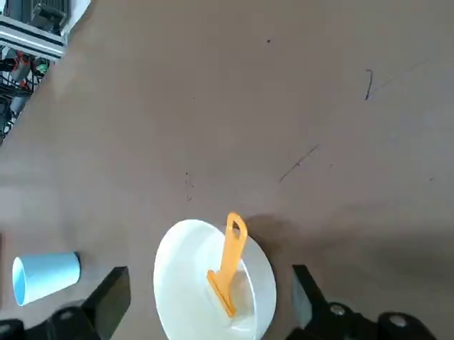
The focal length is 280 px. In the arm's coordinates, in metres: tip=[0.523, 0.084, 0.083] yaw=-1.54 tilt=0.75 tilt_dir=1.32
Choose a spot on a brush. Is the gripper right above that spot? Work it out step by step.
Brush: pixel (228, 262)
Where the gripper would land: (288, 245)
Gap right in the image ~ -0.024 m
Gap up in the image ~ -0.008 m
Image right, in the arm's axes = (cos(yaw), sin(yaw)) = (cos(-1.54), sin(-1.54)) = (0.031, -1.000)
Image up, in the arm's axes = (-sin(yaw), cos(yaw)) = (1.000, 0.031)
Move = gap right * image right + gap up * image up = -0.024 * (0.031, -1.000) + (-0.008) * (1.000, 0.031) = (-0.009, 0.024) m
Goal = tip + move = (0.523, 0.084) + (-0.009, 0.024) = (0.514, 0.108) m
Length of the move = sqrt((-0.009)**2 + 0.024**2) = 0.026 m
Lined up (within 0.02 m)? 0.026 >= 0.02, so no
